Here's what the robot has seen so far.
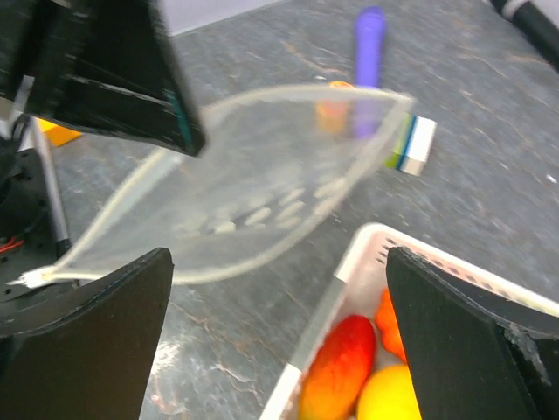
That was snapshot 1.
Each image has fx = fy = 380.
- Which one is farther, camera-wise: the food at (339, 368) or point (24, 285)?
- point (24, 285)
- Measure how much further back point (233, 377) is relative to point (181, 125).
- 0.170 m
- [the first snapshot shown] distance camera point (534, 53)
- 0.549 m
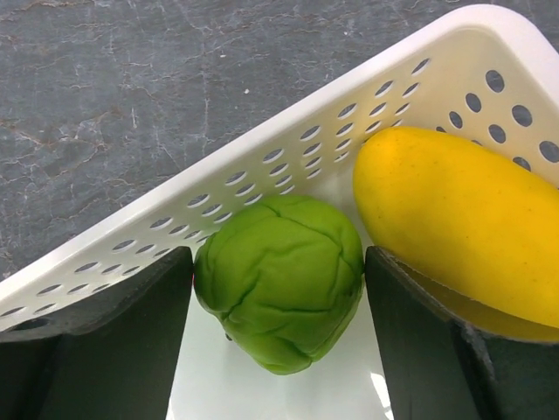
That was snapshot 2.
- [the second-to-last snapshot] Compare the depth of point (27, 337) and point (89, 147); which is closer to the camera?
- point (27, 337)
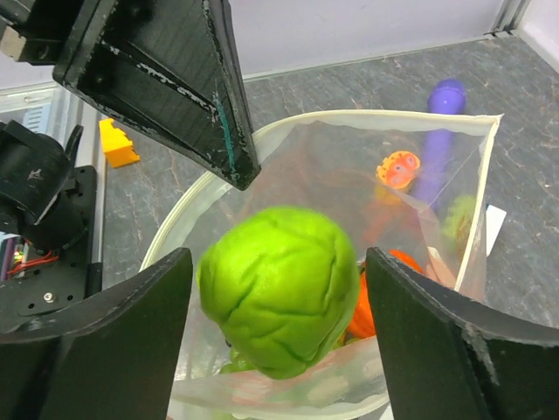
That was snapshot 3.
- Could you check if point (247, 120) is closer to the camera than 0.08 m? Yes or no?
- no
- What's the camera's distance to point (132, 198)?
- 0.483 m
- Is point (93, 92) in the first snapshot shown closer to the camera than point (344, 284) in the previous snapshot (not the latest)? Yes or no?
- no
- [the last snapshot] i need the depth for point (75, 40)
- 0.136 m
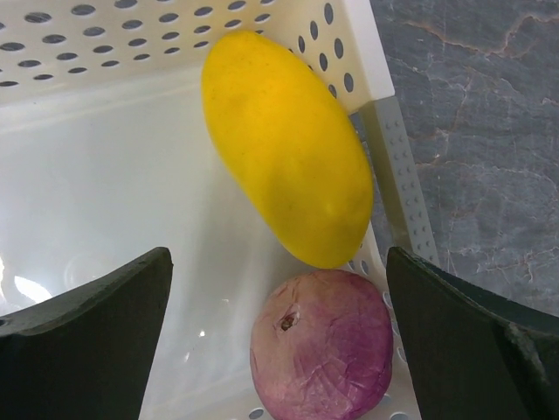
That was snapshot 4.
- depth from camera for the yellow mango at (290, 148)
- 0.144 m
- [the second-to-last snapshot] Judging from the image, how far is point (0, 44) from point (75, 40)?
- 0.023 m
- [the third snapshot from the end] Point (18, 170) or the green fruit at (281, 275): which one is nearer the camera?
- the green fruit at (281, 275)
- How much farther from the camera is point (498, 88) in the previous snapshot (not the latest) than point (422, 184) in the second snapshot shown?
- 0.443 m
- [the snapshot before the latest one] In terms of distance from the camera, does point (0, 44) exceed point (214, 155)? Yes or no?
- no
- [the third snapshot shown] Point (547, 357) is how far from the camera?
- 0.047 m
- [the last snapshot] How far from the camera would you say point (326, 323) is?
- 0.163 m
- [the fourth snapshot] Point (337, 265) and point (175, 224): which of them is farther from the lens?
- point (175, 224)
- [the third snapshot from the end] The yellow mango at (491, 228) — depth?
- 0.113 m
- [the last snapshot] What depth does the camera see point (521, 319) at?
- 0.077 m
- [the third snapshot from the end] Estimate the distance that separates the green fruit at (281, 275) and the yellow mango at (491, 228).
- 0.066 m
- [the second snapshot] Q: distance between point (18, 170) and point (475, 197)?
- 0.232 m
